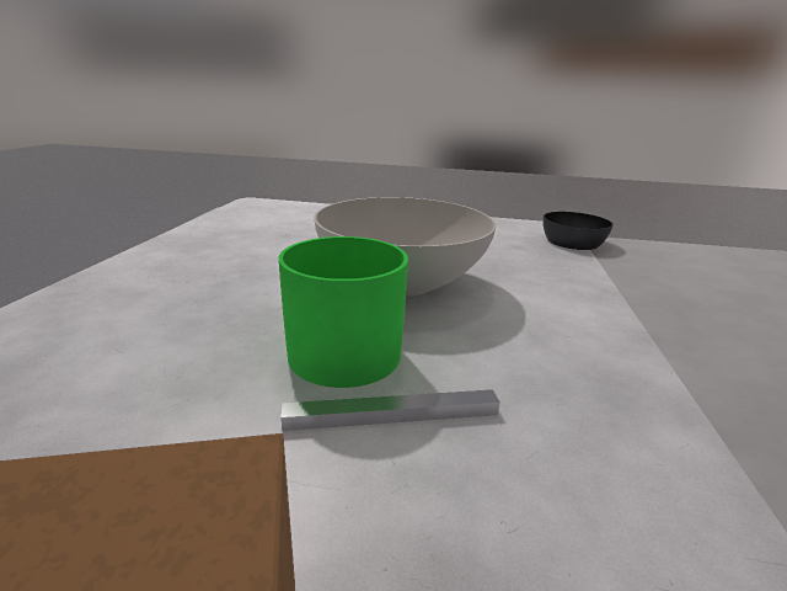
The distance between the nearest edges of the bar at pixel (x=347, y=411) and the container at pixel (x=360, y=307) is 2cm.
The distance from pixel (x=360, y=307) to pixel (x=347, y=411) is 5cm.
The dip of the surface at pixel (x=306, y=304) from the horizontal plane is 89°.
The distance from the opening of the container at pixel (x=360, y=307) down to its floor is 5cm.
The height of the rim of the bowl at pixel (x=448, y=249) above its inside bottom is 5cm.
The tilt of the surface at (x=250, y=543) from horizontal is 0°.
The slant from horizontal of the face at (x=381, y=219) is 62°.
